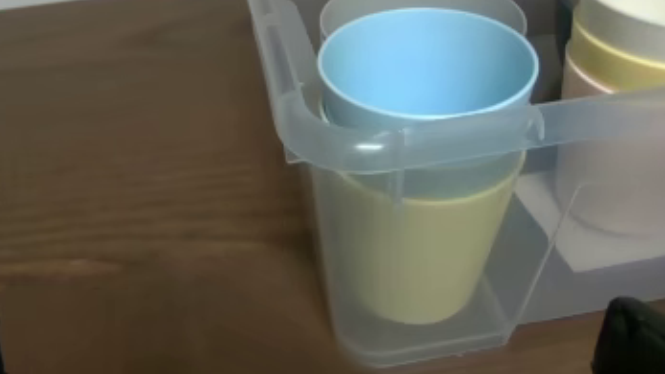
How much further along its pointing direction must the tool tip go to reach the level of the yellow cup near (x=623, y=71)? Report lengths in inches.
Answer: 6.5 inches.
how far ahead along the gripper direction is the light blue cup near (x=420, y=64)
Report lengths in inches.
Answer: 6.7 inches.
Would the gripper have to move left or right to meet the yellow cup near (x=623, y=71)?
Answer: Right.
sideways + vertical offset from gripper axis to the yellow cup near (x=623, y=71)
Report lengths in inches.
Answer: 5.5 inches right; 0.9 inches down.
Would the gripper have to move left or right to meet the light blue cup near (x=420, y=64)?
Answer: Right.
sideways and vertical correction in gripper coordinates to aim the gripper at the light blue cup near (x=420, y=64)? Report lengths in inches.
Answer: 2.2 inches right; 0.9 inches down.
